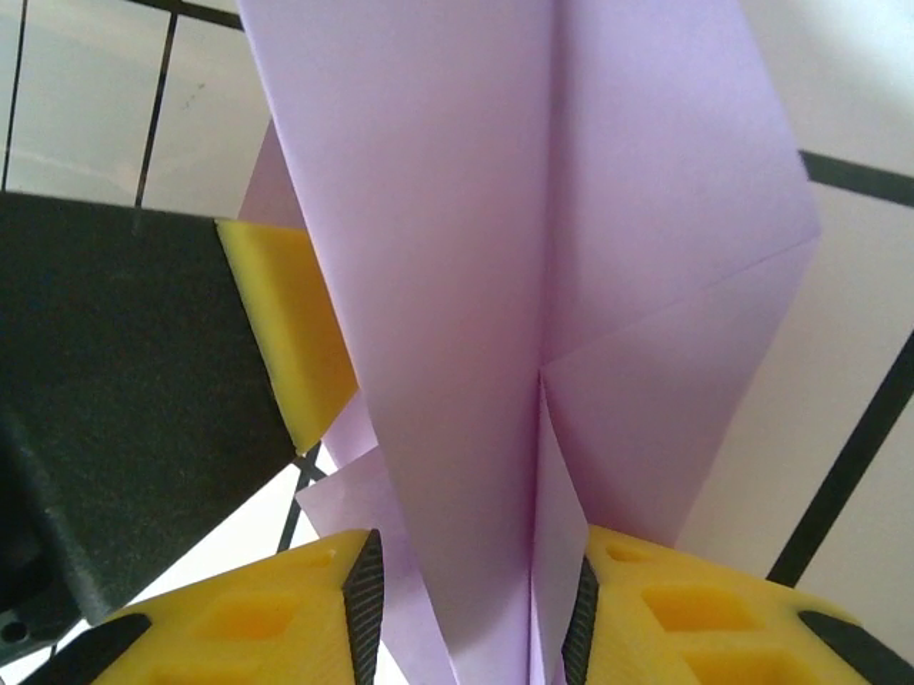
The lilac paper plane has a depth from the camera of 10 cm.
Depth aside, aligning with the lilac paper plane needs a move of 1 cm to the right and 5 cm up.
